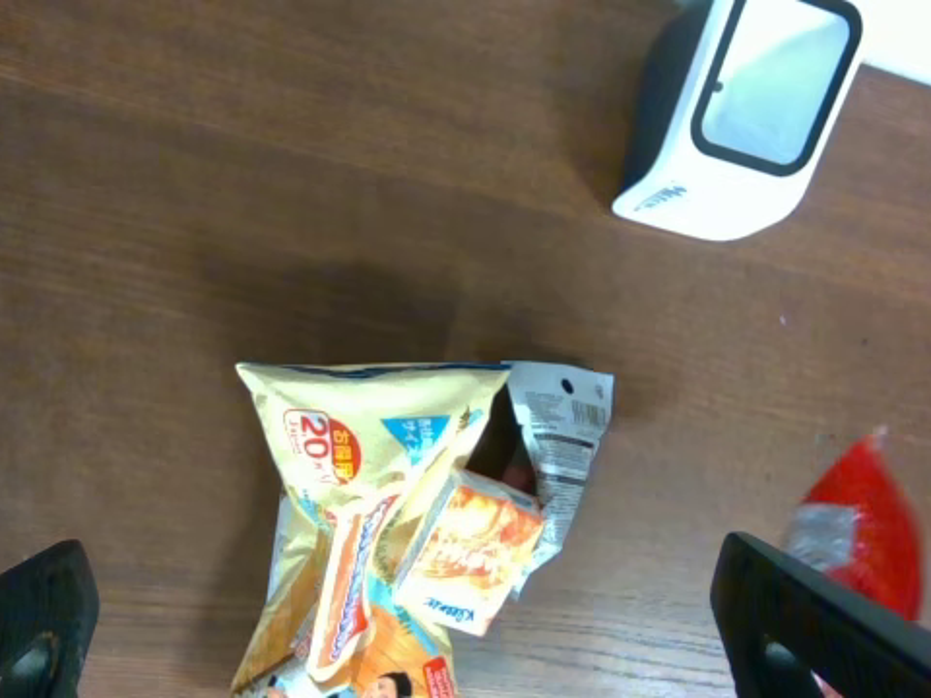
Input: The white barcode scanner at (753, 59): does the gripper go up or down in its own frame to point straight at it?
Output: Up.
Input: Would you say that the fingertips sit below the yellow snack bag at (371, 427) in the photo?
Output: Yes.
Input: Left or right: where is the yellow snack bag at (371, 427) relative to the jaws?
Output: Left.
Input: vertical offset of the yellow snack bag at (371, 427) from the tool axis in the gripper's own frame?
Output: Down 3.3 inches.
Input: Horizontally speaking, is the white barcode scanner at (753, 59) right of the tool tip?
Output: Yes.
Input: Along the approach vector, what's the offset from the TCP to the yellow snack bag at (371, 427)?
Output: 6.7 inches.
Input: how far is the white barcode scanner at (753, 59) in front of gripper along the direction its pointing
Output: 10.9 inches.
